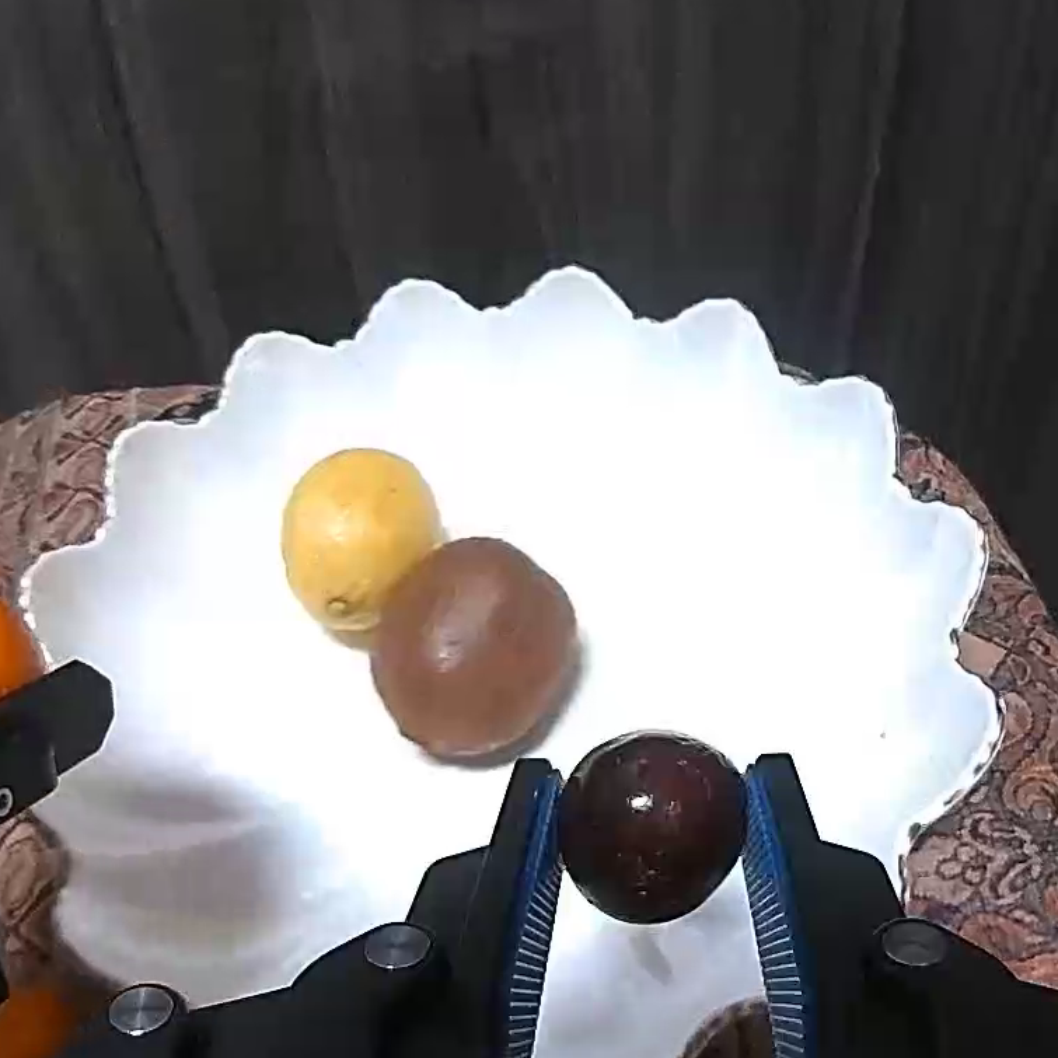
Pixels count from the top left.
Of the kiwi at pixel 478,629 and the white scalloped bowl, the camera is closer to the kiwi.
In this image, the depth of the lemon at pixel 360,521 is roughly 0.254m.
The Euclidean distance from the kiwi at pixel 478,629 to the lemon at pixel 360,521 measures 0.055m.
A grasp on the kiwi at pixel 478,629 requires a jaw opening of about 0.058m.
